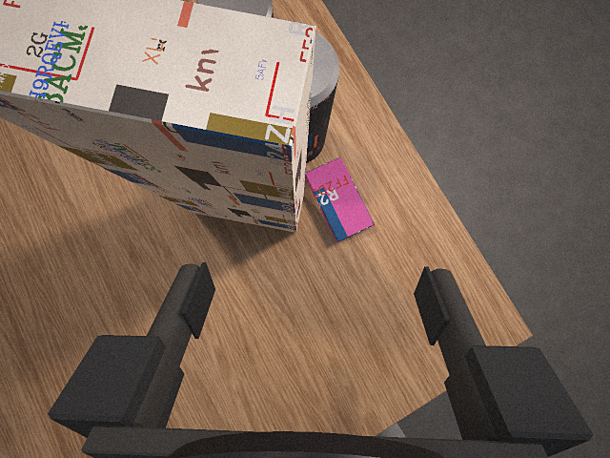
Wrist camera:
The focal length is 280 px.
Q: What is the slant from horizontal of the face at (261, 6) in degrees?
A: 0°.
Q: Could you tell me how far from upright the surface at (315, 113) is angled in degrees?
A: 0°.
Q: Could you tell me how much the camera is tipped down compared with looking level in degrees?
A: 83°.
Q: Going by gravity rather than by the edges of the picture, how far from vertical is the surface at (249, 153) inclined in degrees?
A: 0°.
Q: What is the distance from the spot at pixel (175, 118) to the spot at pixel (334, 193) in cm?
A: 22.9 centimetres.
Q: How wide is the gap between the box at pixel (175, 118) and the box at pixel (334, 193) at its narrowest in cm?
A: 1.0 centimetres.
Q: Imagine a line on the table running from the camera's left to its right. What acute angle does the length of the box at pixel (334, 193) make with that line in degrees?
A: 65°.
